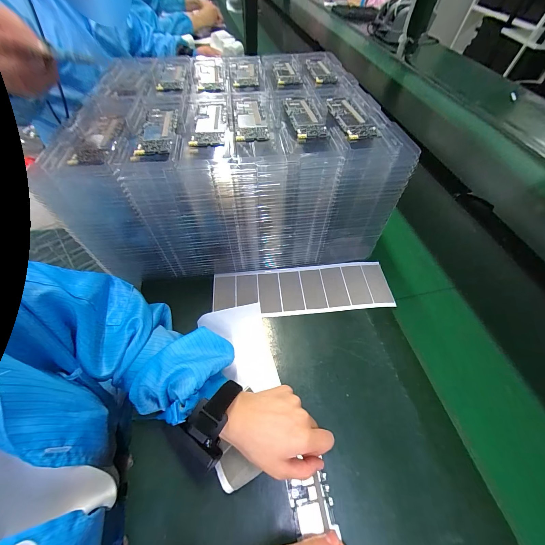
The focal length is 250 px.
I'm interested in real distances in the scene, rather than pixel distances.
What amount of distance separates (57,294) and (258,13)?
2362mm

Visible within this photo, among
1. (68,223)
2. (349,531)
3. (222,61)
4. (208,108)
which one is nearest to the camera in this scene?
(349,531)

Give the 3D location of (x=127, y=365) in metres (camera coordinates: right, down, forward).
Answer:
(-0.173, 0.111, 0.298)

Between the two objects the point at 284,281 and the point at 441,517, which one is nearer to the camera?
the point at 441,517

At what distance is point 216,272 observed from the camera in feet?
1.397

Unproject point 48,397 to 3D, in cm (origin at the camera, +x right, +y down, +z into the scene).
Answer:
(-18.6, 10.4, 20.8)

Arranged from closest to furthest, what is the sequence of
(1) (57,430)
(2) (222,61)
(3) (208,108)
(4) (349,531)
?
(1) (57,430) → (4) (349,531) → (3) (208,108) → (2) (222,61)

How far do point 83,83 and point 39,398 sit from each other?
2.764 ft

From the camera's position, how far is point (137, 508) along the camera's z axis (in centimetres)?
27.2

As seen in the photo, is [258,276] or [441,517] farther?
[258,276]

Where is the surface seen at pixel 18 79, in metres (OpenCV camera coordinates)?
(-0.306, -0.232, 0.302)

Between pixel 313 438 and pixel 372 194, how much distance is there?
0.968 ft

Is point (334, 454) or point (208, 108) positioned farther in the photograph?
point (208, 108)

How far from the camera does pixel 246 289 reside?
0.447 m

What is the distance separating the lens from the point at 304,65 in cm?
50.9

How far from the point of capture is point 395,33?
3.749ft

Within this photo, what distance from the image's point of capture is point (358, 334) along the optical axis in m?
0.375

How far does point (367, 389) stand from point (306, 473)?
126 mm

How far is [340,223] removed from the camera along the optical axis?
365mm

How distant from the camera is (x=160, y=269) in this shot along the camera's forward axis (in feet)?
1.314

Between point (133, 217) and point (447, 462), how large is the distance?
1.549ft

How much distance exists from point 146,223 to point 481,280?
25.71 inches

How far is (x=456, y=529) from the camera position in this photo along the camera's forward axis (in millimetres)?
258
